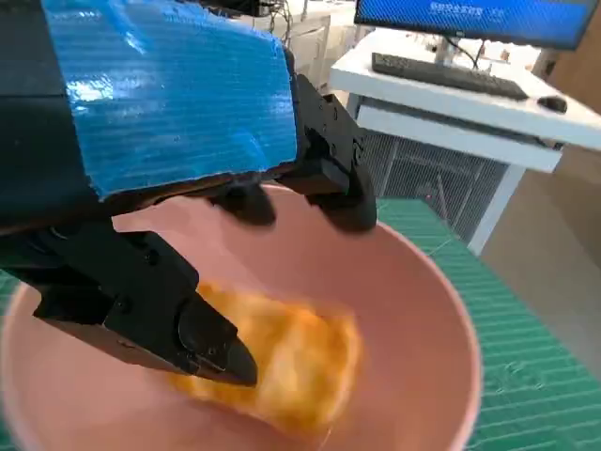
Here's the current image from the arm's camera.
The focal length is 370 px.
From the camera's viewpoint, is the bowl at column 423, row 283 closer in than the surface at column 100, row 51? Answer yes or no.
No.
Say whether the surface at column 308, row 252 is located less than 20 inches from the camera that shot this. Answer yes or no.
Yes.
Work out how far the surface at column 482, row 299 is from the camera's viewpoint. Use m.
The surface at column 482, row 299 sits 0.340 metres from the camera.
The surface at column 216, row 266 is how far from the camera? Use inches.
In camera coordinates, the surface at column 216, row 266 has a depth of 9.8 inches.
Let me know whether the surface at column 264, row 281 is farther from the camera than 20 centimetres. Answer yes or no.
Yes.
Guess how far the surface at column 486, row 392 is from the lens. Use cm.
The camera sees the surface at column 486, row 392 at a depth of 25.2 centimetres.
